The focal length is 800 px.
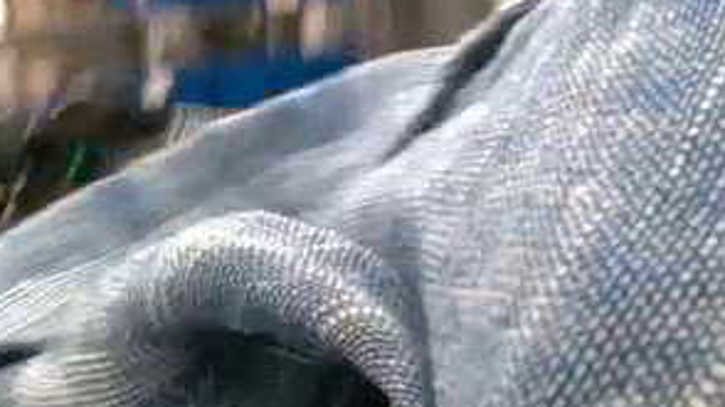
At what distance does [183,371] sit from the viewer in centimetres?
10.6

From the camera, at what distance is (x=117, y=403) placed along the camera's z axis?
0.347ft

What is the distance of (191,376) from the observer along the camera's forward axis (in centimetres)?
10.6

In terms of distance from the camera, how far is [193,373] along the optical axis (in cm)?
10.6
